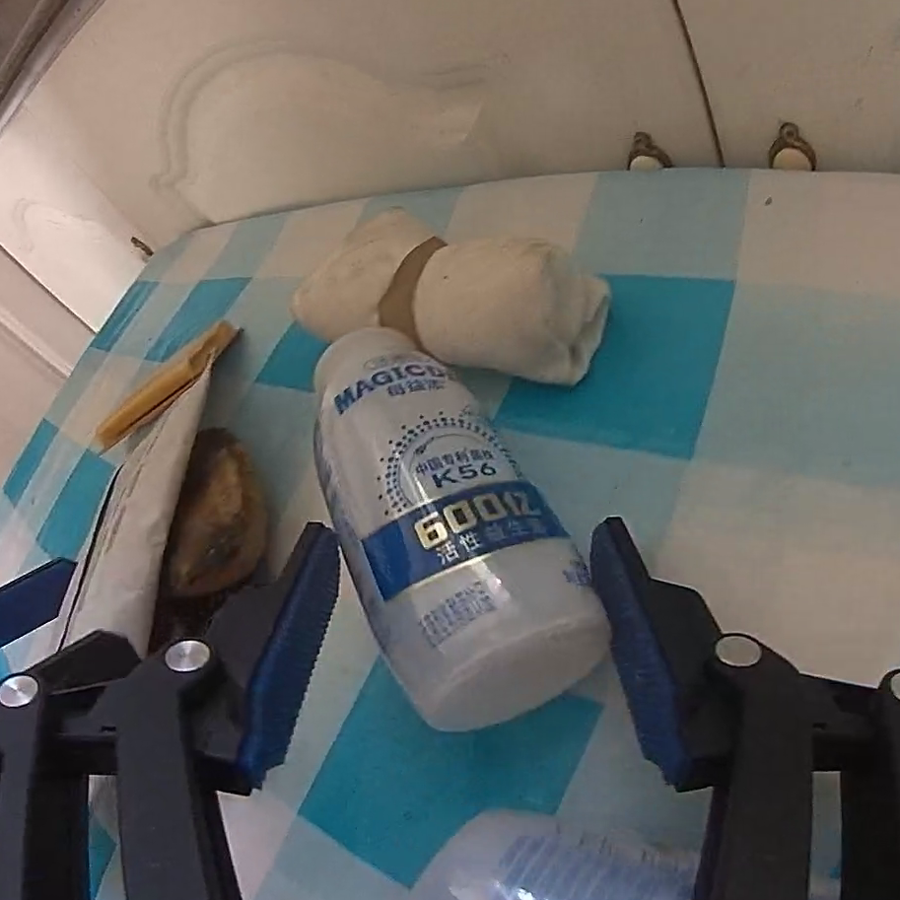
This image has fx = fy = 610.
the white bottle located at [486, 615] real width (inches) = 1.5
